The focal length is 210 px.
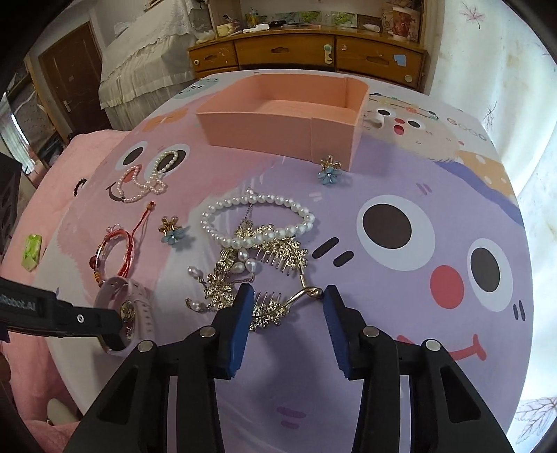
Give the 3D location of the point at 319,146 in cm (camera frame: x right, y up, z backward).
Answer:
(2.7, 8.0, -17.1)

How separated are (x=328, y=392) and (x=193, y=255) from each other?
13.4cm

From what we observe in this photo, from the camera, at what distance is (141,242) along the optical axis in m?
0.165

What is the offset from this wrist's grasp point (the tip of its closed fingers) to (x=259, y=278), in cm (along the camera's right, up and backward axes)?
(-2.0, 1.1, -1.0)

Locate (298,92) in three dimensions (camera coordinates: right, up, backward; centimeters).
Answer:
(1.4, 20.3, -24.5)

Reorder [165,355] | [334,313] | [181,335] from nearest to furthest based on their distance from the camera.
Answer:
[165,355]
[334,313]
[181,335]

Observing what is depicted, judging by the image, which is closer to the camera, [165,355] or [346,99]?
[165,355]

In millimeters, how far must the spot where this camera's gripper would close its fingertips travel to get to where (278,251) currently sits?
34

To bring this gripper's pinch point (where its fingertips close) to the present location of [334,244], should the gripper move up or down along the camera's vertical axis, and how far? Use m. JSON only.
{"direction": "up", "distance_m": 0.033}

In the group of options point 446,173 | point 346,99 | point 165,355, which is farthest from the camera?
point 346,99

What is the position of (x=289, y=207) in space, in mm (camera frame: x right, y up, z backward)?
(1, 25, -166)

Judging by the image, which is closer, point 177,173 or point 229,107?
point 177,173

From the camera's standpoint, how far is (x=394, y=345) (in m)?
0.066

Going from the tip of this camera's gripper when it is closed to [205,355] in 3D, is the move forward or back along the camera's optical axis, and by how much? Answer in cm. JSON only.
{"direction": "back", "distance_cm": 6.4}

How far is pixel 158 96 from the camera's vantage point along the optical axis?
98.9cm

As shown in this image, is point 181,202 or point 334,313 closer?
point 334,313

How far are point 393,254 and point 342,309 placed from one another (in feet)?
0.232

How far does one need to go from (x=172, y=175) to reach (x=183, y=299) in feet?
0.473

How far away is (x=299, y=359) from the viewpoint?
112 millimetres

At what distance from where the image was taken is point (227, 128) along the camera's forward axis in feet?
0.638

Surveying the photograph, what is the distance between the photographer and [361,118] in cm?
16.9

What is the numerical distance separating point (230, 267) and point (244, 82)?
0.258 meters

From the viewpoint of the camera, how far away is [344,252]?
0.469ft

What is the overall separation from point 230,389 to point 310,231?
12.1 centimetres

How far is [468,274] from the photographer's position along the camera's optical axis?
0.122 m

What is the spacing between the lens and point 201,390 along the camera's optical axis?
0.158 feet

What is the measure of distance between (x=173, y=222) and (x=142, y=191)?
0.295 feet
